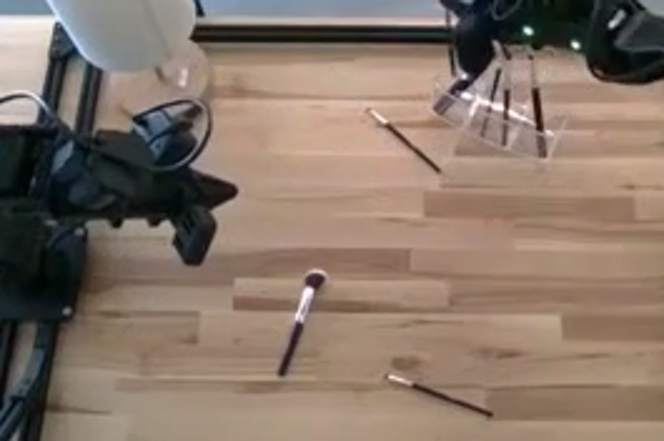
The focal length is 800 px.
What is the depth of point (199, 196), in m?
0.813
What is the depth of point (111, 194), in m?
0.692
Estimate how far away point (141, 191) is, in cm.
78.1
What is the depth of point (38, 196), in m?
0.706
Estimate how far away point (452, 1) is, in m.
0.982
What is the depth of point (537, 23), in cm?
90.7
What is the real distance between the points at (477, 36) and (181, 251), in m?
0.397
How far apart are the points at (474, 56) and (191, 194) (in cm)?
35.0
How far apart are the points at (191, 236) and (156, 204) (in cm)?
6.0
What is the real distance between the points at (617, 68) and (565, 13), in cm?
8.2
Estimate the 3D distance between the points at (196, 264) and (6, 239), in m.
0.264
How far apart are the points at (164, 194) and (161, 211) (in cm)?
2.0
